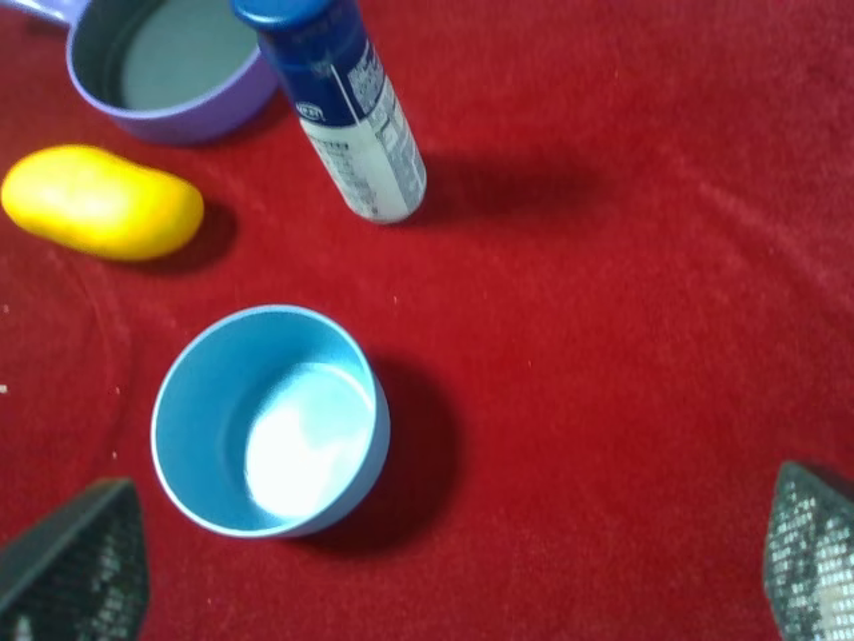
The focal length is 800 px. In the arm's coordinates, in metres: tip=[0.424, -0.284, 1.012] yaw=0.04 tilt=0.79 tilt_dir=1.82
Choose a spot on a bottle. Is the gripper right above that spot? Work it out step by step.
Bottle: at (315, 40)
Going straight down, the gripper lands at: (559, 607)
Offset right in the image ≈ -0.076 m
Offset up in the image ≈ 0.215 m
Image right, in the arm's axes = (cos(yaw), sin(yaw)) = (cos(0.04), sin(0.04)) = (0.999, 0.040)
Image up, in the arm's axes = (-sin(yaw), cos(yaw)) = (-0.040, 0.999)
Move = offset right · image right + offset up · image up = -0.076 · (0.999, 0.040) + 0.215 · (-0.040, 0.999) = (-0.085, 0.212) m
Target = tip + move = (0.424, -0.284) + (-0.085, 0.212) = (0.339, -0.072) m
Distance to move = √((-0.085)² + 0.212²) = 0.228 m
Lined up (within 0.02 m)? 0.228 ≥ 0.02, so no
